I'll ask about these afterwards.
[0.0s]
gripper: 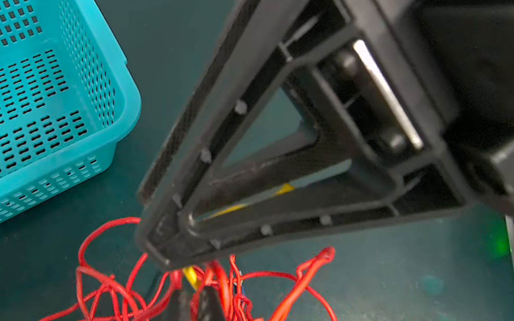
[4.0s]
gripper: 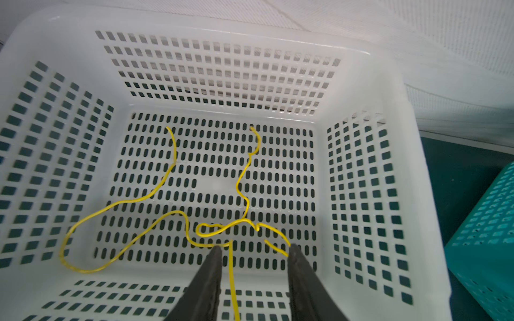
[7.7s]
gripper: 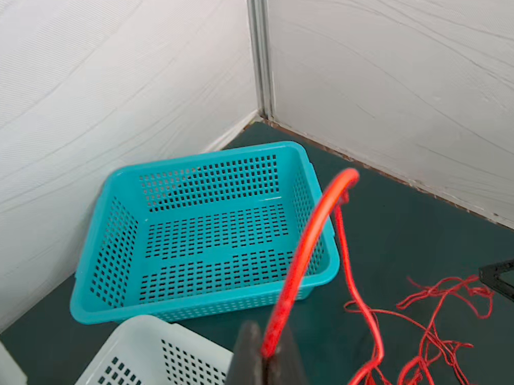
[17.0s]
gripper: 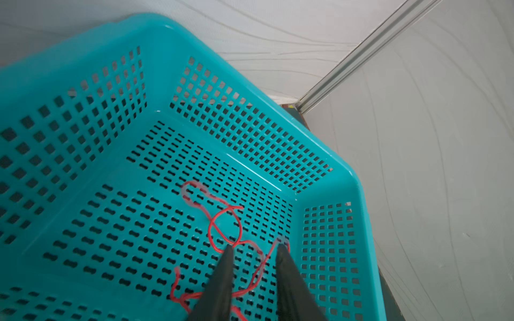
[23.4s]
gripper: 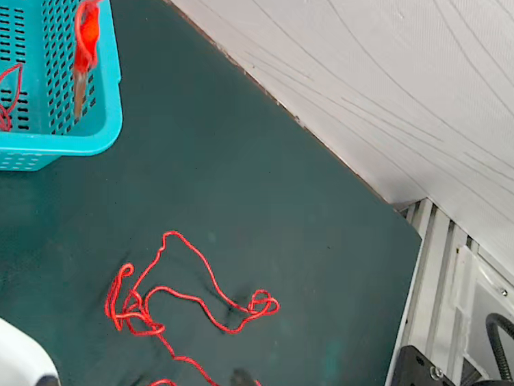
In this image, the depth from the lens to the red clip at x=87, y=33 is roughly 0.342 metres.
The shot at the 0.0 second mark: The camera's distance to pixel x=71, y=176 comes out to 0.292 metres.
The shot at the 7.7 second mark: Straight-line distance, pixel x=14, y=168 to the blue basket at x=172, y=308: 0.287 metres.
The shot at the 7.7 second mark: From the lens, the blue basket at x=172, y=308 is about 0.439 metres away.
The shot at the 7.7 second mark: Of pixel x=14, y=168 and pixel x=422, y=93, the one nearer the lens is pixel x=14, y=168.
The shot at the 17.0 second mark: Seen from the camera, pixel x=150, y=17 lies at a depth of 0.172 metres.
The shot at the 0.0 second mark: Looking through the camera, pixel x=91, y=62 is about 0.313 metres away.
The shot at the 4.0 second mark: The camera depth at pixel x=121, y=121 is 0.236 metres.
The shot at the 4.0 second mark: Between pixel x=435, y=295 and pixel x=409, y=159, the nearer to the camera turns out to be pixel x=435, y=295.
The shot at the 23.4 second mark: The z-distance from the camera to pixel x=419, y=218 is 0.675 metres.
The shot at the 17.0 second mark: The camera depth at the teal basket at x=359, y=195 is 0.269 metres.
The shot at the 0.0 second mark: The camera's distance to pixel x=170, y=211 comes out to 0.107 metres.
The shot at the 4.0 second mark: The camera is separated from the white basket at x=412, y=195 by 0.137 metres.
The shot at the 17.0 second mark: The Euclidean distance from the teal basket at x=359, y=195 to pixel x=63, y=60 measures 0.339 metres.
